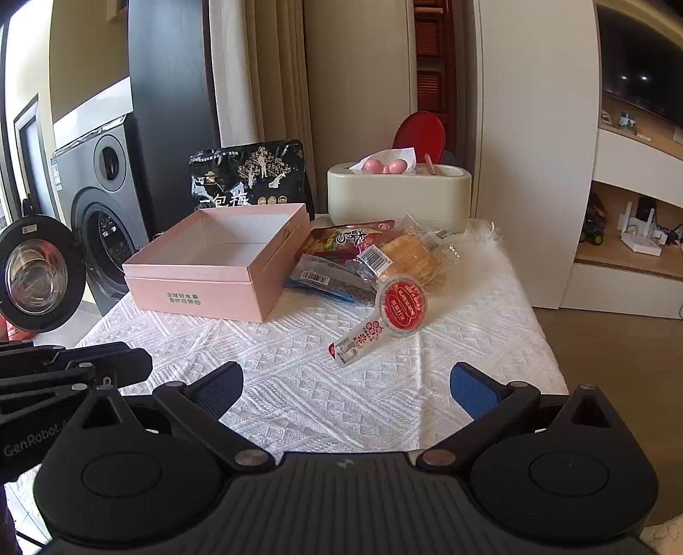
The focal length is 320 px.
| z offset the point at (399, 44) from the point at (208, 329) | 0.37 m. |
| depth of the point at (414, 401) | 0.24 m. |
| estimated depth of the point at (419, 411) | 0.23 m. |
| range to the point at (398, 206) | 0.49 m. |
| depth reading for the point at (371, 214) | 0.50 m. |
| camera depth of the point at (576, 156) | 0.79 m. |
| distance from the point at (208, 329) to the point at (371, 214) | 0.31 m. |
